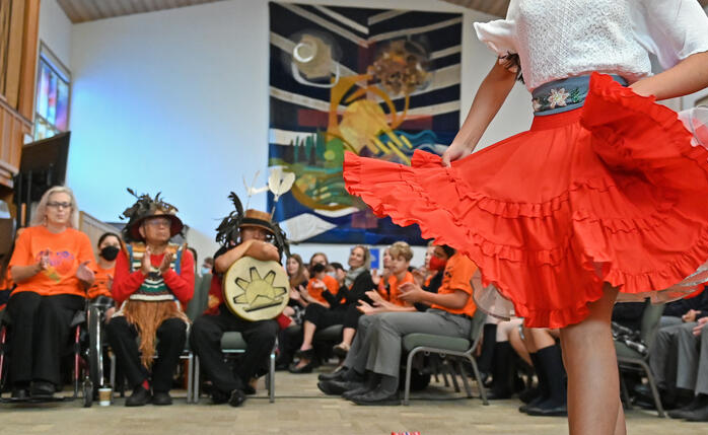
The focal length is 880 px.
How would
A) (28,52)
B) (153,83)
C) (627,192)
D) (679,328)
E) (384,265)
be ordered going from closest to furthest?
(627,192), (679,328), (384,265), (28,52), (153,83)

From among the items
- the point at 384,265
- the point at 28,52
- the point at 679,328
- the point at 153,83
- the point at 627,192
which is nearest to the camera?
the point at 627,192

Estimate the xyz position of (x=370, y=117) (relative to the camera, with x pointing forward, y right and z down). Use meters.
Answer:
(14.49, 0.29, -1.65)

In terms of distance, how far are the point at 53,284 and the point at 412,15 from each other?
10.6 meters

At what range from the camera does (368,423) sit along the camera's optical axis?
4196 mm

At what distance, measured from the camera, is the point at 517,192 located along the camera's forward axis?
1.51 m

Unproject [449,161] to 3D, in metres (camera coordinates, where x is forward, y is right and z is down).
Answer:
(1.73, 0.19, -0.11)

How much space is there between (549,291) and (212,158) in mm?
12947

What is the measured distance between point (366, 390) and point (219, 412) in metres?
1.00

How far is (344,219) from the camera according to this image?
14.0 metres

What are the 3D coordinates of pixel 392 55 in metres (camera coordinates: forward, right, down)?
(14.60, 0.64, -2.69)

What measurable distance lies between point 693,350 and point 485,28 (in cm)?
340

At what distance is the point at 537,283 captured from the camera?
4.79 ft

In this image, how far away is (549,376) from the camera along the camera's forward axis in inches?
186

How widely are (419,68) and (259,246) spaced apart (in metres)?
9.83

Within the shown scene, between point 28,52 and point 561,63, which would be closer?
point 561,63

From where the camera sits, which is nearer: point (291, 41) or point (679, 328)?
point (679, 328)

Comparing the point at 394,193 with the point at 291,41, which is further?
the point at 291,41

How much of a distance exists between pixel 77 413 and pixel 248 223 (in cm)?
152

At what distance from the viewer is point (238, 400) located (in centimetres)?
506

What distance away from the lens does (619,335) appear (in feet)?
15.7

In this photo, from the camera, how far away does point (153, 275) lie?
5.33 m

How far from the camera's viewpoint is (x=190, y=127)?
14.1 meters
